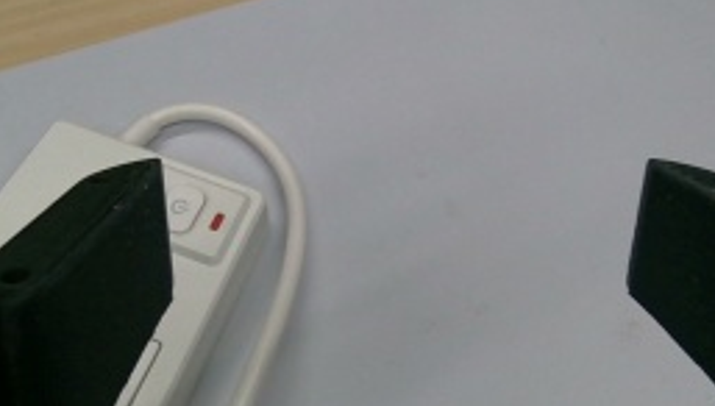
Q: What is the direct line distance between the surface at x=76, y=70 and the switch located at x=196, y=221, in inches?
A: distance from the surface at x=76, y=70 to the switch located at x=196, y=221 is roughly 4 inches
Q: Which sits in front relative to the camera, the surface at x=18, y=20 or the switch located at x=196, y=221?
A: Of the surface at x=18, y=20 and the switch located at x=196, y=221, the camera is closer to the switch located at x=196, y=221.
Q: What's the depth to the surface at x=76, y=70, in inches?
A: Measured from the camera, the surface at x=76, y=70 is 10 inches away.
Q: I'd like the distance from the camera to the surface at x=57, y=282. Use inches.
A: The z-distance from the camera to the surface at x=57, y=282 is 3 inches.
